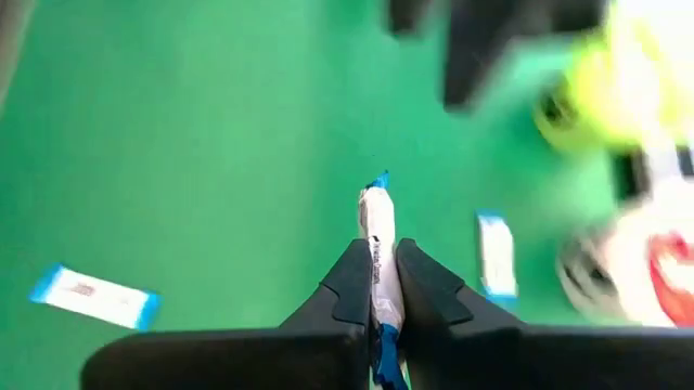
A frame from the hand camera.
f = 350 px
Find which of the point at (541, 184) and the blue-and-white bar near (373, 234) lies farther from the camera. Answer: the point at (541, 184)
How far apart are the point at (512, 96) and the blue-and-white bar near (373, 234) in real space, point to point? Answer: 43.3 cm
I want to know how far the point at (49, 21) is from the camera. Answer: 37.1 cm
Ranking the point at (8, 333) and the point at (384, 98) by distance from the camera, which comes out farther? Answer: the point at (384, 98)
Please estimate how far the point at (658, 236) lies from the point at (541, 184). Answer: 13.2 cm
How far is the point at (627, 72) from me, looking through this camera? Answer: 37.2 cm
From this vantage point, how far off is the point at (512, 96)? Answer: 45.9 cm
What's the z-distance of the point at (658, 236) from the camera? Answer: 32.4 cm
